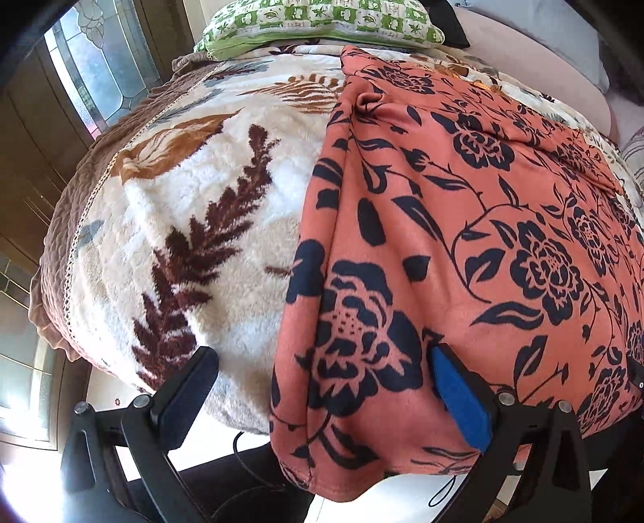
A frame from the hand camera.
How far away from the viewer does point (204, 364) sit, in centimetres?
8.9 centimetres
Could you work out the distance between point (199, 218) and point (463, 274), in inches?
6.0 inches
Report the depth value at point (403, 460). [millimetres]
87 millimetres
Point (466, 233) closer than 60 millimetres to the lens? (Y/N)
N
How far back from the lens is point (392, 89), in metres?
0.176 metres
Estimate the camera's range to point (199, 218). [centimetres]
13.8 centimetres
